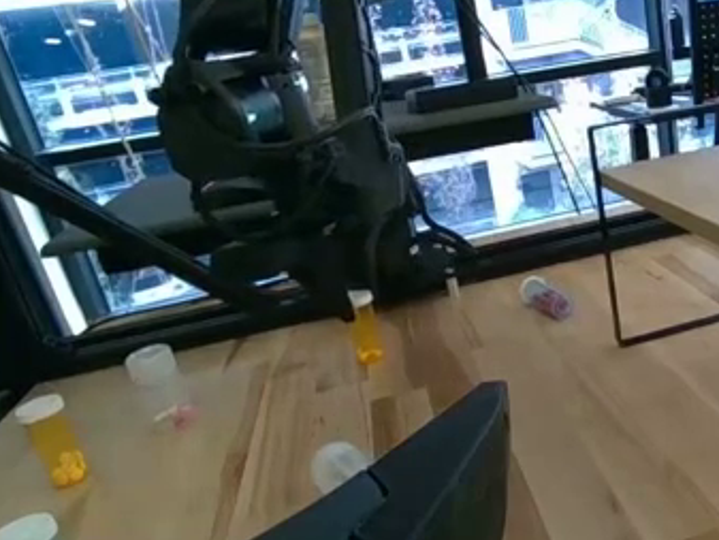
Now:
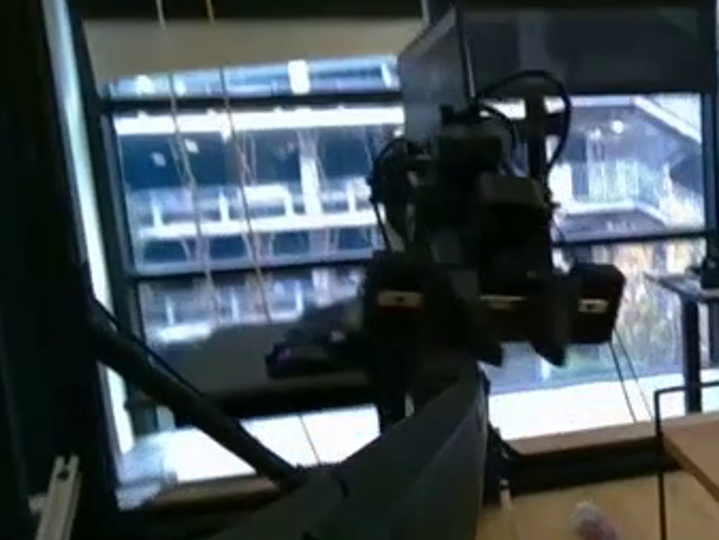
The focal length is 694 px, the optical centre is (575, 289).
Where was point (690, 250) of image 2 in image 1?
[636, 78]
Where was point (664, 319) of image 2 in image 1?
[614, 151]
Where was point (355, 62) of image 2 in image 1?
out of view
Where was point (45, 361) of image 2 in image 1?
out of view
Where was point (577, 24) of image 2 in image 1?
out of view
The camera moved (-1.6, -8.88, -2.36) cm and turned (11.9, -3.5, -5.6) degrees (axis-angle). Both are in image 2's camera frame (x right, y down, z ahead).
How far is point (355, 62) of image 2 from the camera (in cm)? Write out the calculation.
In image 1: out of view, so can't triangulate
Estimated depth ≈ 335.8 cm
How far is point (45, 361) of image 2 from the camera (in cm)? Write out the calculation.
In image 1: out of view, so can't triangulate
Estimated depth ≈ 65.4 cm
